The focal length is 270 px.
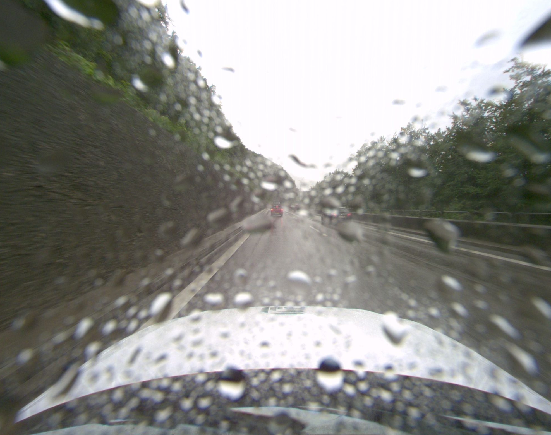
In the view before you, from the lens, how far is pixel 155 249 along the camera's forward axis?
6.99 metres

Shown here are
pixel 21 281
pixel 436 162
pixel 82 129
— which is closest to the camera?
pixel 21 281

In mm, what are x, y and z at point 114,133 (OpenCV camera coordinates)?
(-3798, -1965, 6359)

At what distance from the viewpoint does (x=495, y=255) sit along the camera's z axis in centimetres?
791

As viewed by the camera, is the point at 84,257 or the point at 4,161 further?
the point at 84,257

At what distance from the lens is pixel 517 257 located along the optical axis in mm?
7597

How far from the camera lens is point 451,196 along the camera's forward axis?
30.5 m

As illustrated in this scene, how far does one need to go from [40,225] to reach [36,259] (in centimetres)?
51

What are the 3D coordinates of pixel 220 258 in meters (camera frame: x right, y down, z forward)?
(-1.55, 1.15, 7.88)

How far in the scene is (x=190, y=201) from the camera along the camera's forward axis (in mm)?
10811

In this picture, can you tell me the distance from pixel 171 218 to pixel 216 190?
25.2 ft

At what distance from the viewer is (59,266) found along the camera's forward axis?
13.2ft

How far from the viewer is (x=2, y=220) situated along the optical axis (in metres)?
3.43

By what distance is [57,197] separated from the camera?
4224 mm

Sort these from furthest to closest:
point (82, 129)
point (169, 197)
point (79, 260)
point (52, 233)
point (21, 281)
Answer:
1. point (169, 197)
2. point (82, 129)
3. point (79, 260)
4. point (52, 233)
5. point (21, 281)

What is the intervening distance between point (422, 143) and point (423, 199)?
13.1 meters

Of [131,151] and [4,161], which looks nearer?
[4,161]

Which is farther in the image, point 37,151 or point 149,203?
point 149,203

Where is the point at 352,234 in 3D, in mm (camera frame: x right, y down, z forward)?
(5576, 1201, 19564)

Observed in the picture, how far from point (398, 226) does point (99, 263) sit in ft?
56.2

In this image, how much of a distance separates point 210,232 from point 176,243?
12.8ft

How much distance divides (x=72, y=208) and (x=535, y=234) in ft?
39.8

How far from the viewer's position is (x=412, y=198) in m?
43.3
